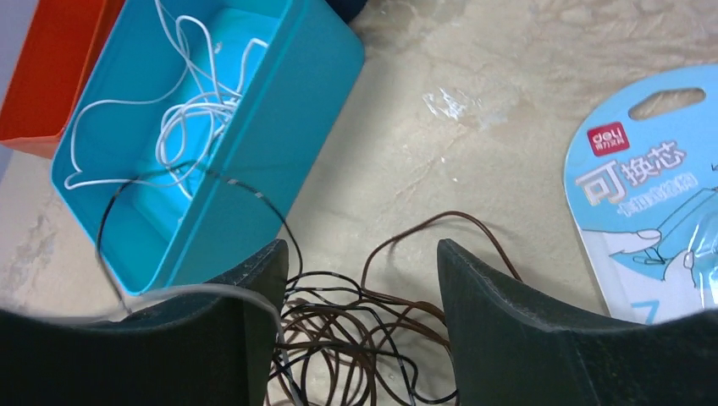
If the robot picked up the correction-tape pack seen at (x=642, y=162), it would carry it to the teal bin seen at (x=178, y=238) by moving it to the left in the frame.
The way the correction-tape pack seen at (x=642, y=162) must go, vertically in the frame, to land at the teal bin seen at (x=178, y=238) is down.
